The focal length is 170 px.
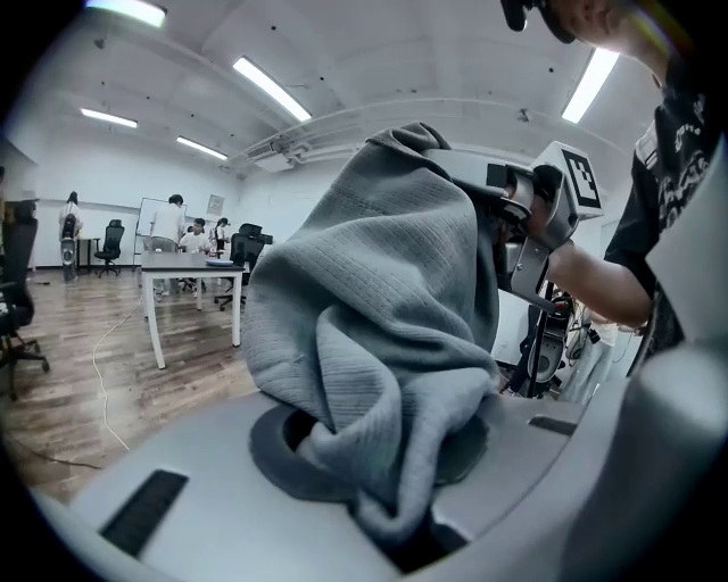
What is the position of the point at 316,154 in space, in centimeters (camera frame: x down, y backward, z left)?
(-238.4, -248.3, 82.1)

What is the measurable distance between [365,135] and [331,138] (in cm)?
73.3

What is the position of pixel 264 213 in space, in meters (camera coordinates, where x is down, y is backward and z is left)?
(-1.930, -3.738, 2.485)

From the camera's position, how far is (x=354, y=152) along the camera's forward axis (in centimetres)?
228.7

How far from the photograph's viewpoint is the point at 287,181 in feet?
11.34

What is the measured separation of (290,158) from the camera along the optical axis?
2.87m

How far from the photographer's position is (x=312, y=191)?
317.5 centimetres

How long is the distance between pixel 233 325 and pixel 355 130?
3668mm

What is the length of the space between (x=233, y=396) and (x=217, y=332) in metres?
0.96

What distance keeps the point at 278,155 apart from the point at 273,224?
1.53 meters

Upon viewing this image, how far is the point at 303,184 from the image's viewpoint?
3272 mm

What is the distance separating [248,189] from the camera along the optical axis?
13.317 ft

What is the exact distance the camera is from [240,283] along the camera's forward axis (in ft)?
4.29

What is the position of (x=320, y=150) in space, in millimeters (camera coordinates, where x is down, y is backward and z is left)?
(-2392, -2414, 745)

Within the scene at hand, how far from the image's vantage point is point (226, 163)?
126.52 inches

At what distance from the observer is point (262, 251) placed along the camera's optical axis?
3048mm

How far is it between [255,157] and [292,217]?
1.66 metres
